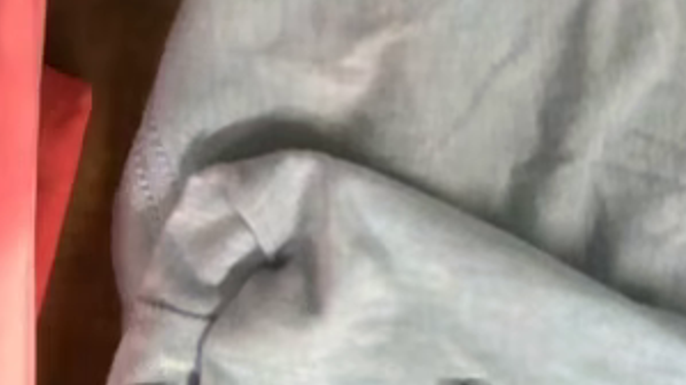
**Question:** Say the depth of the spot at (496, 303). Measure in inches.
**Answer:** about 6.9 inches

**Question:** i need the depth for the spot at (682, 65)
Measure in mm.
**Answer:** about 187 millimeters

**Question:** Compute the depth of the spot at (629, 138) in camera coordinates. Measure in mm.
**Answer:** about 186 millimeters

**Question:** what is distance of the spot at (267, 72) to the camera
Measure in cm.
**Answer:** about 17.4 centimeters

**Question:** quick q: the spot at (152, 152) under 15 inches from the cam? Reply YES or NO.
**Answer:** YES

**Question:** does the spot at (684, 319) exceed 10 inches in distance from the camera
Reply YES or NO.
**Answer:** NO

